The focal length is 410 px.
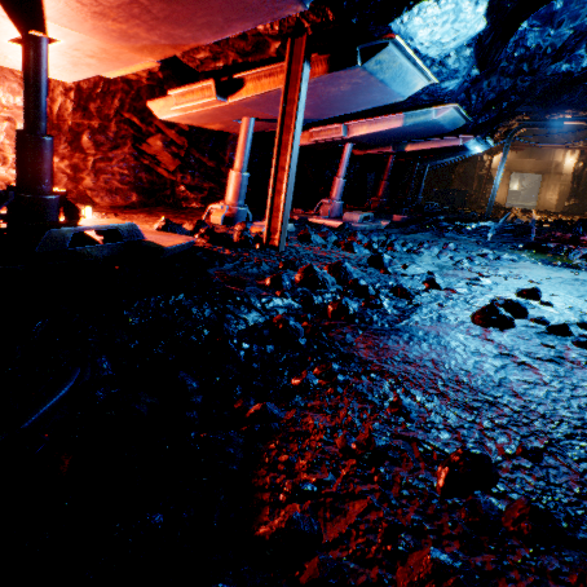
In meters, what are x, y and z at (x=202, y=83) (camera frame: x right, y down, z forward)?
(-0.96, -2.27, 4.49)

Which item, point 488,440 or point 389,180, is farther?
point 389,180

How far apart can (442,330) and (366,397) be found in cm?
113

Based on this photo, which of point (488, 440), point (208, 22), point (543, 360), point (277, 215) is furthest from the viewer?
point (277, 215)

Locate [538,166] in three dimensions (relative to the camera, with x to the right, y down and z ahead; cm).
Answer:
(1522, -790, 2437)

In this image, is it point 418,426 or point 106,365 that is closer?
point 418,426

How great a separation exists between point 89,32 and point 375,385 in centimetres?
324

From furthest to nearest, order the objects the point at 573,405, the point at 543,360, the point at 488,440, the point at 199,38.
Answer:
the point at 199,38, the point at 543,360, the point at 573,405, the point at 488,440

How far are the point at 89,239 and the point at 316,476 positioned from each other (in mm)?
2950

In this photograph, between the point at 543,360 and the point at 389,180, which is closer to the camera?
the point at 543,360

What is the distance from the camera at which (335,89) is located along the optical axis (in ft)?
14.6

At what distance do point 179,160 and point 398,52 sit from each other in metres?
4.79

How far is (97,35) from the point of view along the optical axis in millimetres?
3181

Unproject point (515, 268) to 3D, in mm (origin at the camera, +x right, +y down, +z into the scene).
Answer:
(3002, -343, 5361)

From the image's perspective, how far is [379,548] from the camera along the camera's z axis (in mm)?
1148

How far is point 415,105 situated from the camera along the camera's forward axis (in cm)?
673

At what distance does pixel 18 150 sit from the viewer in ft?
11.1

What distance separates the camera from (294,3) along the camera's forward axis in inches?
117

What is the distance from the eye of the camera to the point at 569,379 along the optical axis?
213 centimetres

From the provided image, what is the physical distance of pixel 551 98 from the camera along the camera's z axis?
11858 mm

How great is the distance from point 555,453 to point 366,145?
7918 millimetres

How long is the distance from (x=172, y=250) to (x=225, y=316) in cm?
124

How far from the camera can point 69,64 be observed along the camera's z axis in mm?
3719
